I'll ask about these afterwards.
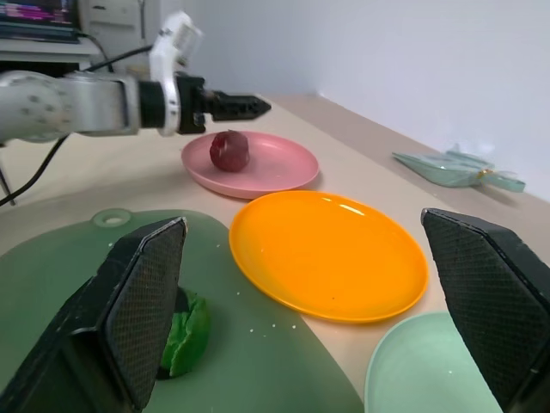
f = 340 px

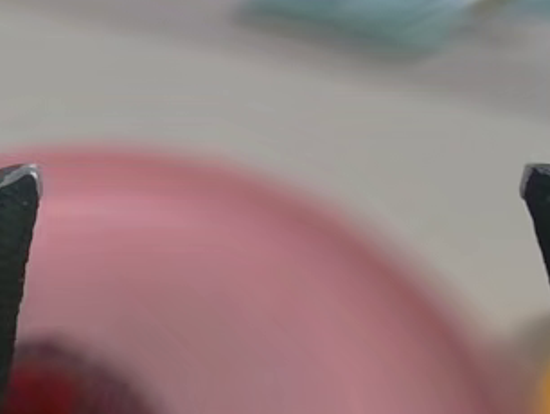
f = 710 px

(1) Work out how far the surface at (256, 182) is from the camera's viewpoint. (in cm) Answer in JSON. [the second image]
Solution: {"estimate_cm": 24.8}
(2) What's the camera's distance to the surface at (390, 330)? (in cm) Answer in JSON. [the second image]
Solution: {"estimate_cm": 21.8}
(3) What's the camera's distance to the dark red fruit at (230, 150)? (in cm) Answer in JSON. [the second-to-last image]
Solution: {"estimate_cm": 45.2}
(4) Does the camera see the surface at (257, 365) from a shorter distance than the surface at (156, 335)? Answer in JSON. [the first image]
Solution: {"estimate": false}
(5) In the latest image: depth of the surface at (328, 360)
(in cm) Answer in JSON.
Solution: {"estimate_cm": 21.0}
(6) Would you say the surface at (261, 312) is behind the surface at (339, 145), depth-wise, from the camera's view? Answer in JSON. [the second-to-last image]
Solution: {"estimate": false}
